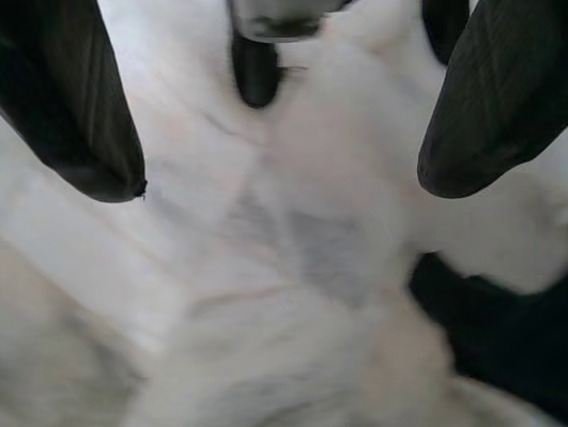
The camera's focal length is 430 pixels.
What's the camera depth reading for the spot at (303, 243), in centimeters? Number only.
62.5
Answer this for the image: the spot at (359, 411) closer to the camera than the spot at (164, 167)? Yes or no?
No
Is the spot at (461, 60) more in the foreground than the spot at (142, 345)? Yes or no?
Yes
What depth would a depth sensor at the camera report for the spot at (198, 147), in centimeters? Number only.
58.4
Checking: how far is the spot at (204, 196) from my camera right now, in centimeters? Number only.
59.2
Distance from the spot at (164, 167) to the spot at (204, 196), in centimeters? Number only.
6.8
